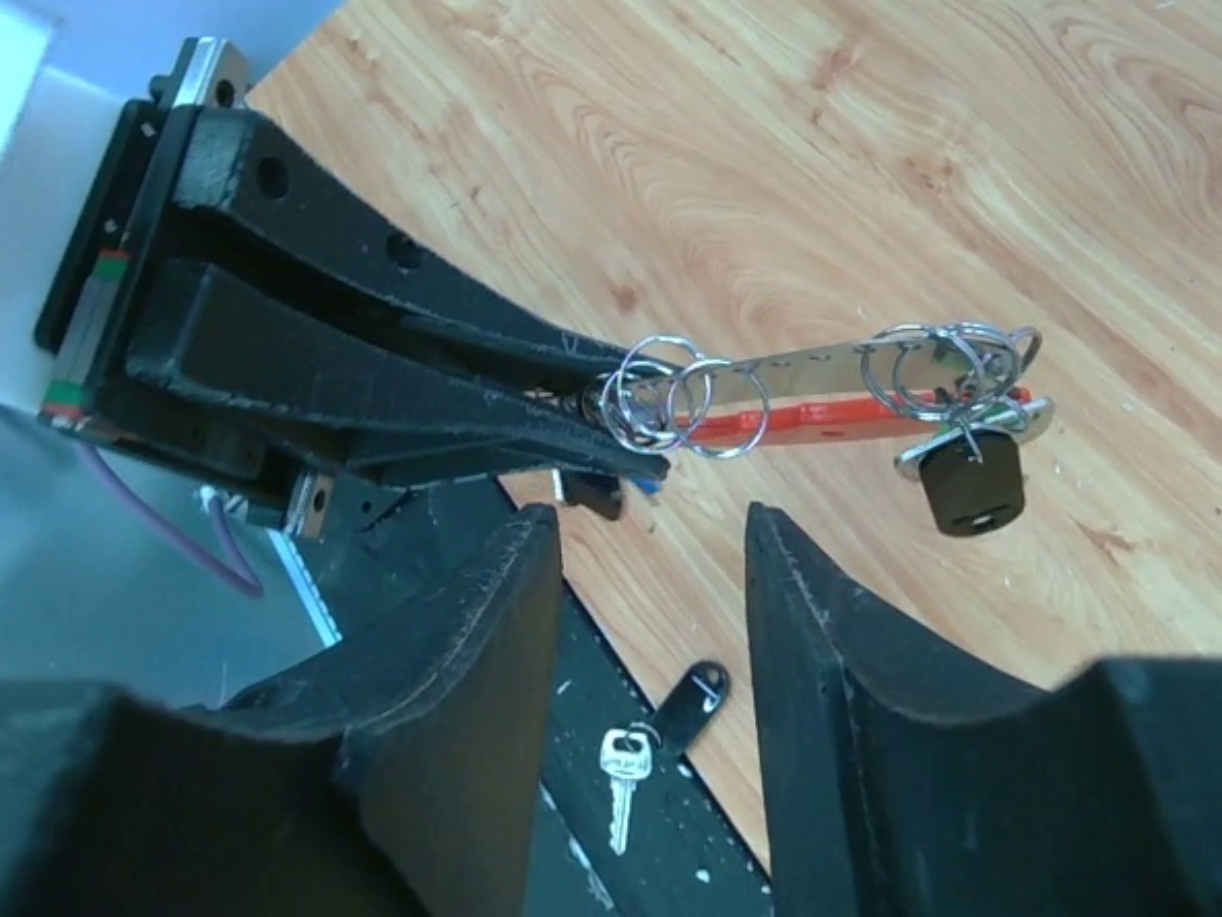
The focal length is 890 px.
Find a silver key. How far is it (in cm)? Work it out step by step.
Position in the image: (626, 752)
Edges: (626, 730), (626, 845)
Span in pixels = 845 - 730 = 115 px
Actual span ≈ 5.0 cm
Depth = focal length · actual span / span in pixels = 890 · 5.0 / 115 = 38.7 cm
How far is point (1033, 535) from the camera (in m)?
0.382
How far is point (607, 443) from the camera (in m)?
0.212
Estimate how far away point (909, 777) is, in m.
0.049
